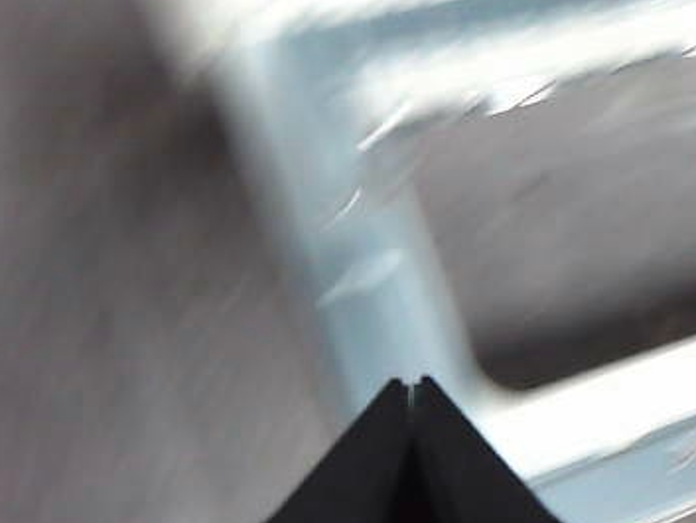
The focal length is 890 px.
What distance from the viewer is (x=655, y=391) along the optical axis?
24.9 cm

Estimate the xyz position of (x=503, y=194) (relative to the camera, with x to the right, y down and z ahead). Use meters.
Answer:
(0.053, -0.023, 0.299)

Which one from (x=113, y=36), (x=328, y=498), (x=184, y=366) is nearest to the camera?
(x=328, y=498)

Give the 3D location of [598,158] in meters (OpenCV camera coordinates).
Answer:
(0.088, -0.036, 0.309)

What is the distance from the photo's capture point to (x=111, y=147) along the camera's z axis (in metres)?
0.28

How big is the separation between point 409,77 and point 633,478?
13.0 cm

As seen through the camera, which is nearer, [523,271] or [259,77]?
[259,77]

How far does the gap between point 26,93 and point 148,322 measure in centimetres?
8.1

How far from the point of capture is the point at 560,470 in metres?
0.24

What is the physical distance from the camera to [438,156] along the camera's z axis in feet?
0.98

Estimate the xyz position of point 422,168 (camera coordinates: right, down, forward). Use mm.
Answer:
(25, -31, 297)

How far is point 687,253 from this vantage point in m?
0.30

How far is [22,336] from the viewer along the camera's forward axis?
265 mm

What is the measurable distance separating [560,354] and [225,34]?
144mm

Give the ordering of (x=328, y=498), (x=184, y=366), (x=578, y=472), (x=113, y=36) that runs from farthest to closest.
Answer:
1. (x=113, y=36)
2. (x=184, y=366)
3. (x=578, y=472)
4. (x=328, y=498)

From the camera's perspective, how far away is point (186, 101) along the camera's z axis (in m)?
0.29

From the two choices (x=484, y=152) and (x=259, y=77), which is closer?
(x=259, y=77)

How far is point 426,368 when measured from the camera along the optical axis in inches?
9.38

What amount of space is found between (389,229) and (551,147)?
9.0cm

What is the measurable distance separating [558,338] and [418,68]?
9.8 cm

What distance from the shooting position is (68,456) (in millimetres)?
259

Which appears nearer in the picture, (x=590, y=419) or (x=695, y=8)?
(x=590, y=419)

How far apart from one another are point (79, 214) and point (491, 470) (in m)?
0.21
